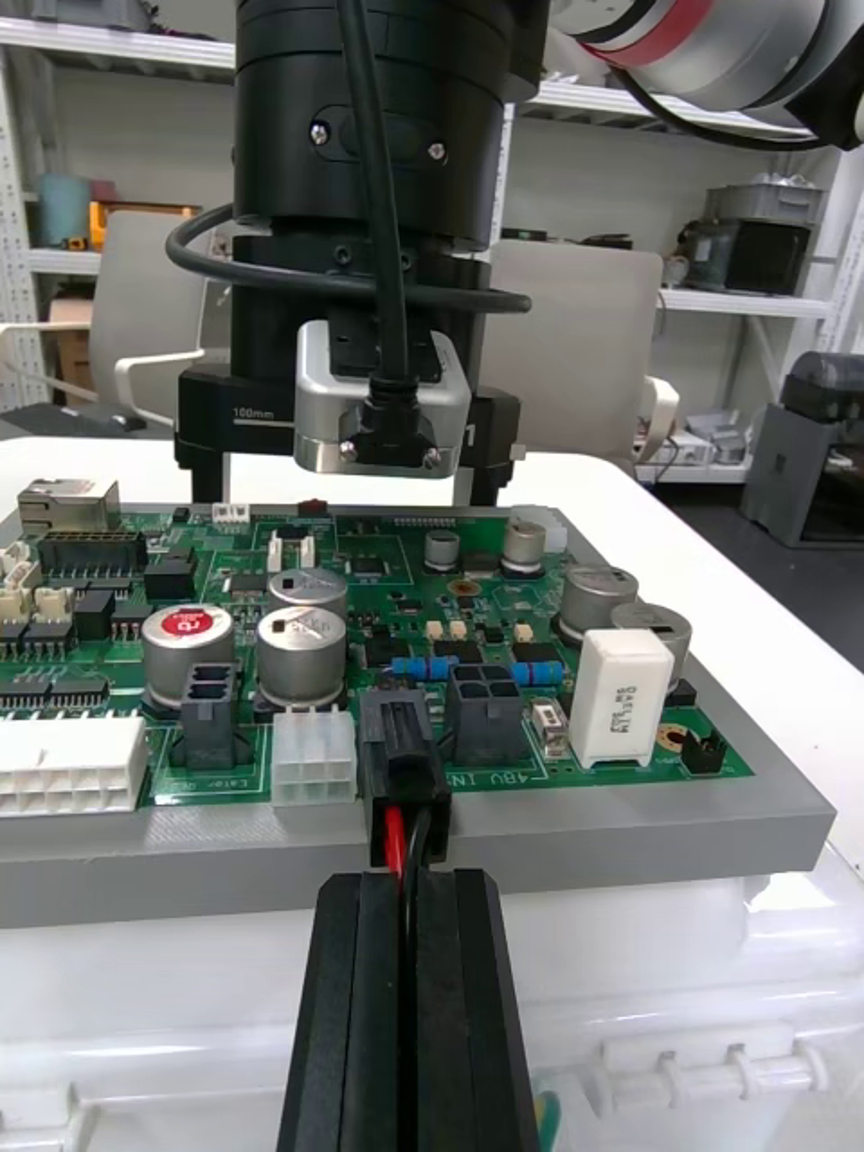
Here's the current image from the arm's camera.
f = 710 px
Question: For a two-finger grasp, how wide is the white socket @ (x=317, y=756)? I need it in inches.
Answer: 0.6

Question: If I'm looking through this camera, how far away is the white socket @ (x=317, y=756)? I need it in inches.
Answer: 4.6

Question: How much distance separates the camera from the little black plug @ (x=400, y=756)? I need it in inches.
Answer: 4.5

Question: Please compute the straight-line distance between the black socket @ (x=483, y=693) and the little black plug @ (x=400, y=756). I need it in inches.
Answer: 0.9

